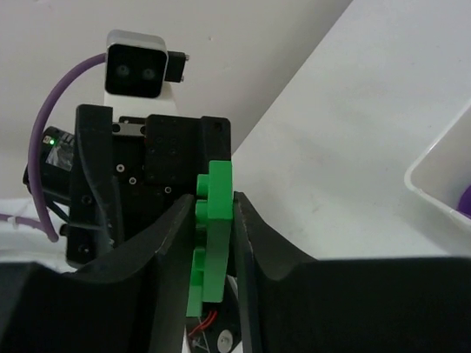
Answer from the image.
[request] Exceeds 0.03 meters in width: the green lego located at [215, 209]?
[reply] no
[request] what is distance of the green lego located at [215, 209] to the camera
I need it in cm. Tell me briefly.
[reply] The distance from the camera to the green lego located at [215, 209] is 13.3 centimeters.
